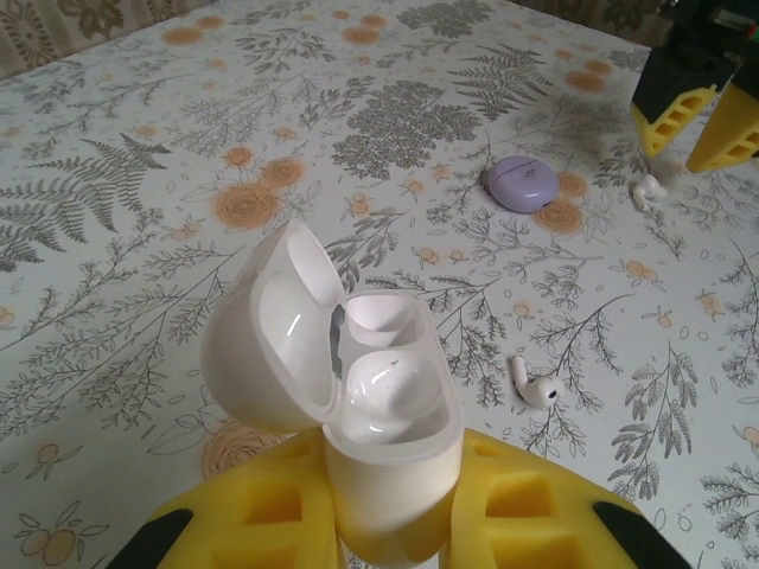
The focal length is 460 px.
**Question:** hey, quick one: if someone slid the purple disc over to the charging case @ (381, 415), would it be getting closer to the camera or farther from it?
**Answer:** Closer.

**Question:** Which direction in the image, down or up, should the purple disc be moved toward the charging case @ (381, 415)?
**Answer:** Down.

**Question:** Along the horizontal axis of the image, is the purple disc left or right of the charging case @ (381, 415)?
**Answer:** Right.

**Question:** Does the purple disc come in wider than 8 cm? True or false?
**Answer:** False.

